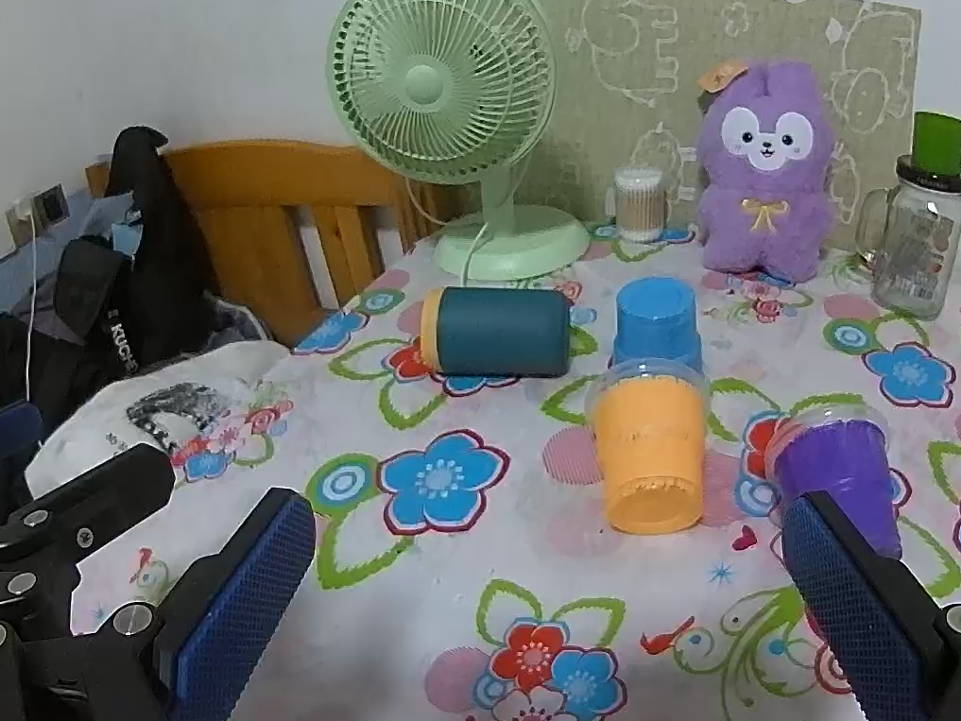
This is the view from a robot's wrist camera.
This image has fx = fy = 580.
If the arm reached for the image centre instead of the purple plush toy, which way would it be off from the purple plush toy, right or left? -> Left
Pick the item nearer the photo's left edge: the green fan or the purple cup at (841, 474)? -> The green fan
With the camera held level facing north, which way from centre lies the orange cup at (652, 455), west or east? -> East
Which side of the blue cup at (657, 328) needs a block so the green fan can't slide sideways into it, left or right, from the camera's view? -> Left
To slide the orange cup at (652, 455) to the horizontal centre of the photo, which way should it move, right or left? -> Left
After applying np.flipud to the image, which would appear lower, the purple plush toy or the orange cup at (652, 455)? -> The purple plush toy
